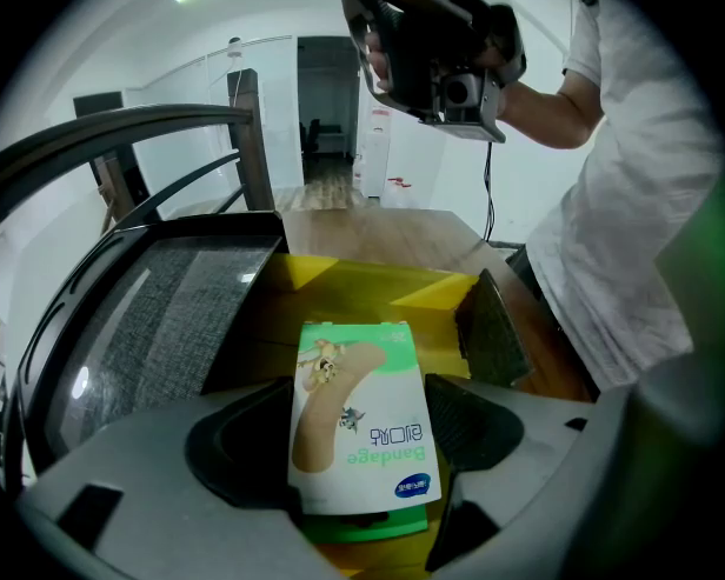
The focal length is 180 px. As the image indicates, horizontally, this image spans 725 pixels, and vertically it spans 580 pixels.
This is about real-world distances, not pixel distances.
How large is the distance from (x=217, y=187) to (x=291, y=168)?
1391 mm

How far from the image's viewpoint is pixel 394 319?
0.149 m

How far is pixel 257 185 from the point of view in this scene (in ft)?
3.223

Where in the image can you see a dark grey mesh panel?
(177, 327)

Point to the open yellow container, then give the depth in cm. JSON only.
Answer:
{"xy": [360, 287], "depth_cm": 14.7}

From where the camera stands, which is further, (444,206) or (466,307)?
(444,206)

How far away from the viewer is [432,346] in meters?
0.135

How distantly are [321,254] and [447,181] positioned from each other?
142.5 cm

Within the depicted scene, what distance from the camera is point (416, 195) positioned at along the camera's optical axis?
1.387m

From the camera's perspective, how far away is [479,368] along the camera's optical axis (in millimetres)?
111

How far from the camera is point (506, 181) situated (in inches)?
44.94

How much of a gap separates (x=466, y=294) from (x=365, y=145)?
2.604m

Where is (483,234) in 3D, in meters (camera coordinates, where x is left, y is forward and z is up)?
(-1.206, 1.549, 0.558)

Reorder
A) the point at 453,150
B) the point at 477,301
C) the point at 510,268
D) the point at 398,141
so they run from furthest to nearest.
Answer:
the point at 398,141
the point at 453,150
the point at 510,268
the point at 477,301

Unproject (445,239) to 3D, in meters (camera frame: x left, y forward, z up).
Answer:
(-0.126, 0.252, 0.077)

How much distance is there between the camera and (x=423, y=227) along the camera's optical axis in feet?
0.886

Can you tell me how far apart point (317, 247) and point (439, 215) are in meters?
0.236

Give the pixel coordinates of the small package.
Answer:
(363, 415)

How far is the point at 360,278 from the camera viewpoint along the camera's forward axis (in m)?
0.139

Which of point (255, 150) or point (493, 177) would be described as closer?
point (255, 150)
